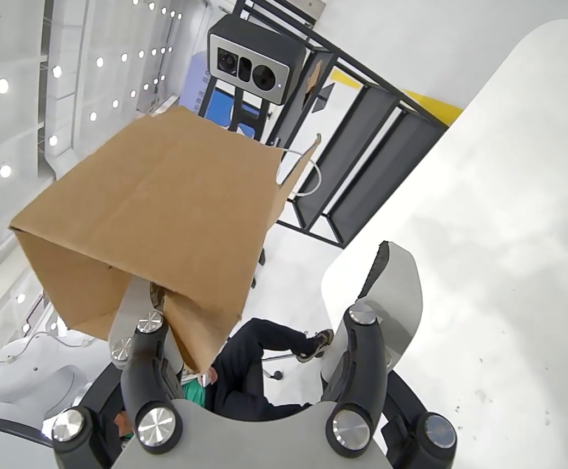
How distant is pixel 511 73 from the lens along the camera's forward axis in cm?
37.0

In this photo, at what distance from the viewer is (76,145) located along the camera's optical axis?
4.396m

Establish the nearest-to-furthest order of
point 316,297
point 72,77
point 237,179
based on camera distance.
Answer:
point 237,179, point 316,297, point 72,77

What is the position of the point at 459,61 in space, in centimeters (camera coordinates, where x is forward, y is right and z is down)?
(116.5, 78.4, -77.5)

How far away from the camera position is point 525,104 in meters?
0.343

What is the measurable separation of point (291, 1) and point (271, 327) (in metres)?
3.728

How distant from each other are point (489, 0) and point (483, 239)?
1.414m

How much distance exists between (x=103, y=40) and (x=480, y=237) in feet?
19.338

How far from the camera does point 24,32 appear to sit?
2850 mm

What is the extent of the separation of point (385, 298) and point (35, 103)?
207.08 inches

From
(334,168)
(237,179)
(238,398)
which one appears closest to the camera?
(237,179)

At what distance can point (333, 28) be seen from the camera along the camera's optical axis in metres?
2.596

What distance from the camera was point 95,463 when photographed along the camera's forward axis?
0.056 meters

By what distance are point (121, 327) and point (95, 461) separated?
3.9 cm

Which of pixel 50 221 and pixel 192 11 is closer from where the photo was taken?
pixel 50 221

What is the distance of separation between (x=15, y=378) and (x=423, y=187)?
712mm

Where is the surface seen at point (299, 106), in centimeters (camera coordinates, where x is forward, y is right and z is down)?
(113.3, 5.5, -55.0)

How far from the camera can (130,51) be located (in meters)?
4.703

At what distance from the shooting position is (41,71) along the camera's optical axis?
3.297 metres

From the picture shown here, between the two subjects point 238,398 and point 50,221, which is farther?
point 238,398

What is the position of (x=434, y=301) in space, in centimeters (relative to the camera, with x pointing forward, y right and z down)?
(38.3, 21.7, 9.7)

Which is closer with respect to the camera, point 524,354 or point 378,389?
point 378,389

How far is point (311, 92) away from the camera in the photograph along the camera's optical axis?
1.050m
